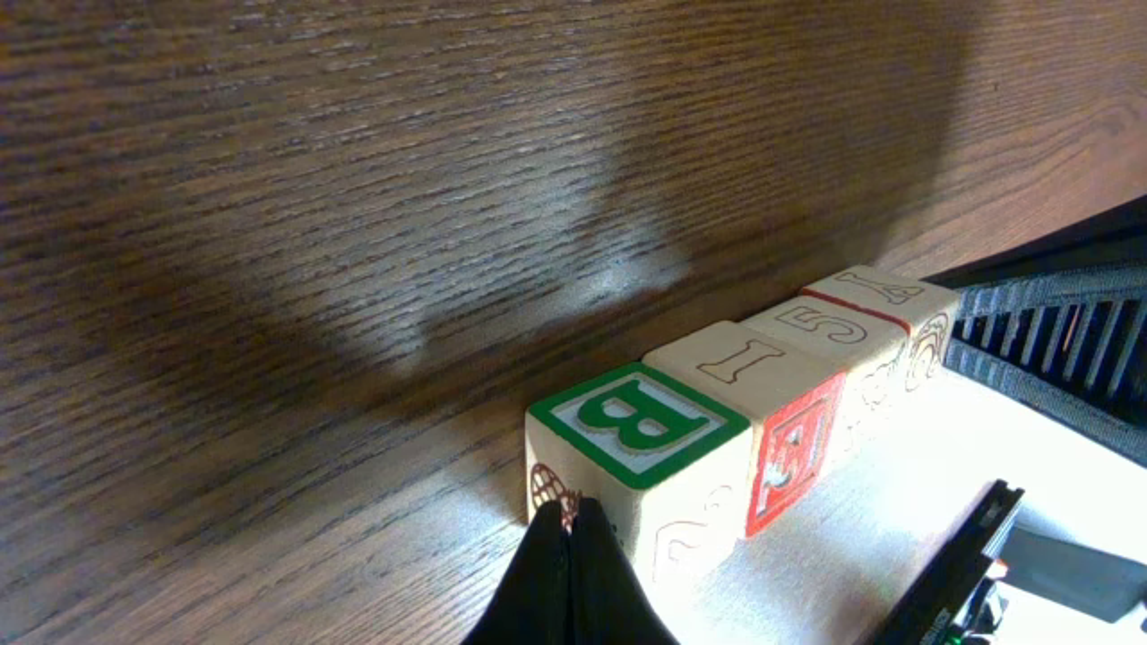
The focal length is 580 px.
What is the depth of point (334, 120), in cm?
7.0
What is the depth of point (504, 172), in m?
0.087
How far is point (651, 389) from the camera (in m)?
0.110
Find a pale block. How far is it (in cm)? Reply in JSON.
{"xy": [914, 303], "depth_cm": 14.5}
